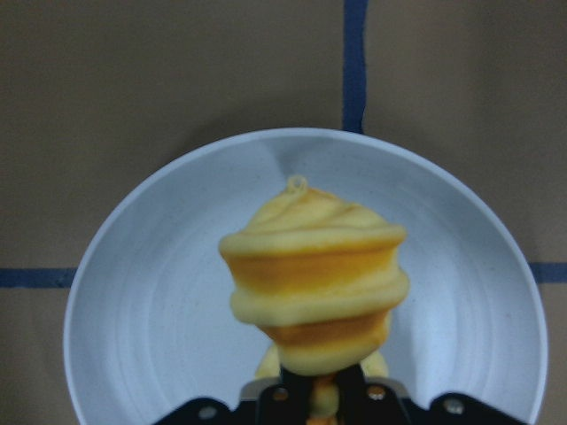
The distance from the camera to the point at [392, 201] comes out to 0.172 meters.
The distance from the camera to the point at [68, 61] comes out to 0.176 meters.
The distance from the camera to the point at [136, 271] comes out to 0.179 meters.
